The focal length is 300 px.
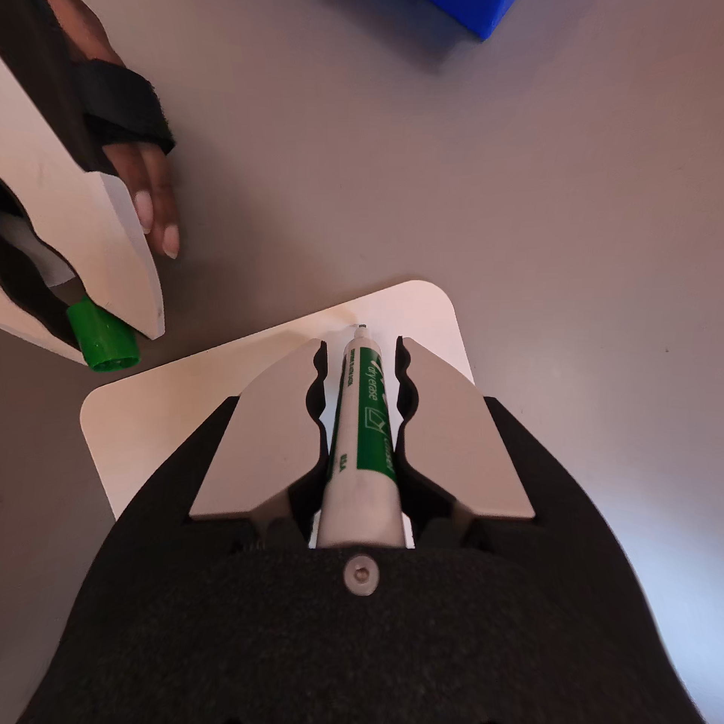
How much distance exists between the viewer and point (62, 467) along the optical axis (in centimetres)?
19.0

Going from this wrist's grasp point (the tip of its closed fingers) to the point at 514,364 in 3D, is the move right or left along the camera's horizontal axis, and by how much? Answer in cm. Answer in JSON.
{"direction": "right", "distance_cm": 8.3}

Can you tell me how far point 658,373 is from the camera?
15.9cm

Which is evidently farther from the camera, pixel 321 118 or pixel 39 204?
pixel 321 118

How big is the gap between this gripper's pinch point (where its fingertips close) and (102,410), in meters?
0.165

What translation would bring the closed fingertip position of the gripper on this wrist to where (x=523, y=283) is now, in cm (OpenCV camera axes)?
(8.6, -3.4, 1.6)

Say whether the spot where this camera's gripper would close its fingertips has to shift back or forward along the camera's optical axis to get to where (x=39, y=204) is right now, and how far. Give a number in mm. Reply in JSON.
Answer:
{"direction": "back", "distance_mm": 54}

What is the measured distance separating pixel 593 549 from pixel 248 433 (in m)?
0.079

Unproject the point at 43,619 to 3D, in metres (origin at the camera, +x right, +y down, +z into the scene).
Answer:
(-0.209, 0.169, 0.199)

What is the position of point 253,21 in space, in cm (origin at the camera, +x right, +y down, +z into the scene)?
(-5.7, -18.0, 16.1)

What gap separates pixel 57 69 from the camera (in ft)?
0.268

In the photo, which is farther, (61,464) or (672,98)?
(61,464)

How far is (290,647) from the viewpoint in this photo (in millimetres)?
42

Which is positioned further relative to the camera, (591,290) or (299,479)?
(591,290)

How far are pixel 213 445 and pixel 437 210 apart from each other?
0.153 meters

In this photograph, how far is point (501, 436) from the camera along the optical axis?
0.262ft

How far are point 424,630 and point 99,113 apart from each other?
0.516ft

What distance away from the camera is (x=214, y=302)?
175 mm

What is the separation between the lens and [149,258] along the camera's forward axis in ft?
0.362

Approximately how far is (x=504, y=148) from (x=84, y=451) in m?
0.297

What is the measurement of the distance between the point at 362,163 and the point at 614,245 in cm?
13.7

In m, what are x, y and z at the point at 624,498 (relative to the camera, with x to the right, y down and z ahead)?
(0.142, 0.074, 0.165)

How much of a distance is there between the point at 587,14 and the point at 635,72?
0.120ft

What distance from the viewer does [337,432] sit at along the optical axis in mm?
85

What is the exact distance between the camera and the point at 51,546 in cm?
19.5

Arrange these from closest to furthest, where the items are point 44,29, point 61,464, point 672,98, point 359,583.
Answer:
1. point 359,583
2. point 44,29
3. point 672,98
4. point 61,464

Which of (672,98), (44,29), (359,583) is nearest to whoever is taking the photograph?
(359,583)
